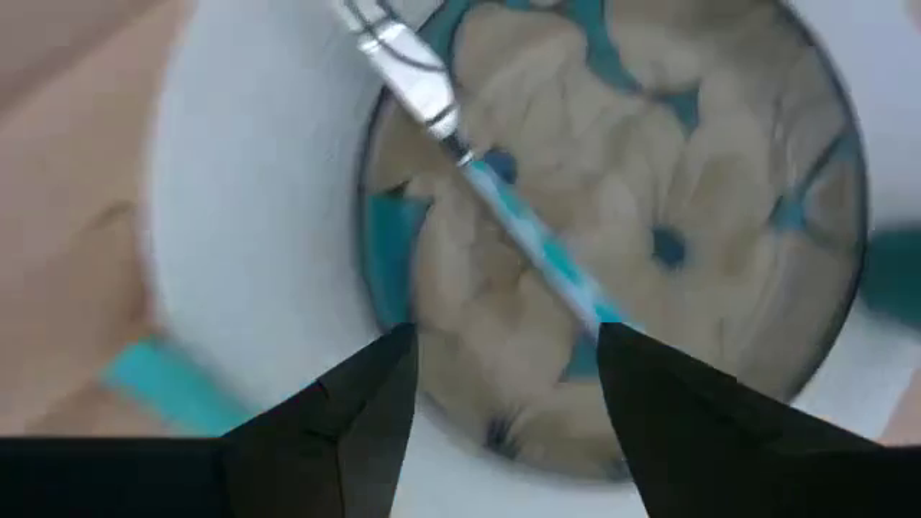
Q: how far are the fingertips from the bluish handle at (504, 216)? (Unit: inches) Leave out the unit.
Answer:
3.4
